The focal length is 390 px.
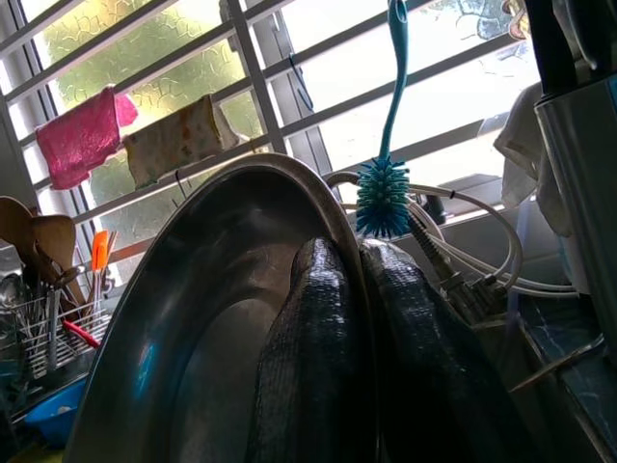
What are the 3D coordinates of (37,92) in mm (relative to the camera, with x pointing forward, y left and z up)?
(967, 689, 349)

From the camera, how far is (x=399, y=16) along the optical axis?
52.6 centimetres

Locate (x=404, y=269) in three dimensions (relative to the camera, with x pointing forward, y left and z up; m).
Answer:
(0.077, -0.019, -0.008)

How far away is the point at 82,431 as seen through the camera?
0.192m

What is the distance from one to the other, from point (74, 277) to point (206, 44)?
20.32 inches

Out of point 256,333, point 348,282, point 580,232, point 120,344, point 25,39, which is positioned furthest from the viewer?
point 25,39

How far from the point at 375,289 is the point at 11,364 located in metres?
0.798

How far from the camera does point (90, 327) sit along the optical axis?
0.753 metres

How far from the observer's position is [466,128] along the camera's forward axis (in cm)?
57.5

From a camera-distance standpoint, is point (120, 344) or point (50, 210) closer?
point (120, 344)

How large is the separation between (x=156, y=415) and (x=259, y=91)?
60.2 centimetres

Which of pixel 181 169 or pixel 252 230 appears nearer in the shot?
pixel 252 230

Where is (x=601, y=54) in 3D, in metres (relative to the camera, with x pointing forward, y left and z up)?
(0.313, -0.238, 0.143)

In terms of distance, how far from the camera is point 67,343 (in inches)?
27.79

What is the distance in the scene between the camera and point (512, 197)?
52.3cm

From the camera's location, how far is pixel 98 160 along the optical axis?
83.9 cm

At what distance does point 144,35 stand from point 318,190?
0.904m

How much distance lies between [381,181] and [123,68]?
0.733 meters

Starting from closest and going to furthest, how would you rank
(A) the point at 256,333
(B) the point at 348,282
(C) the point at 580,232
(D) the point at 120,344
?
(B) the point at 348,282 < (A) the point at 256,333 < (D) the point at 120,344 < (C) the point at 580,232

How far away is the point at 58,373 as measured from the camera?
0.679 meters

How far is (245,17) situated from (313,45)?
0.143 m

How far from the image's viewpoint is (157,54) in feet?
2.700

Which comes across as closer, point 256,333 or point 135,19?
point 256,333
